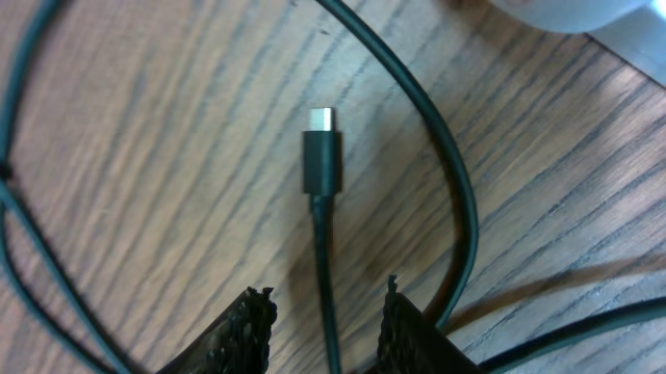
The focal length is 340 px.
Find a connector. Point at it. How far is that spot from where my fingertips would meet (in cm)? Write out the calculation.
Where the fingertips would meet: at (329, 309), depth ~ 9.5 cm
Connector: at (323, 139), depth ~ 10.5 cm
Ahead = object depth - fingertip depth = 10.5 - 9.5 = 1.0 cm
Right of the fingertips ~ -0.2 cm
Down from the fingertips ~ -4.9 cm
Total distance = sqrt(ahead**2 + right**2 + down**2) = sqrt(1.0**2 + (-0.2)**2 + (-4.9)**2) = 5.0 cm
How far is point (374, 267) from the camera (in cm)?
11.4
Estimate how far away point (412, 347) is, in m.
0.07
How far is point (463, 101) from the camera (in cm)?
9.8
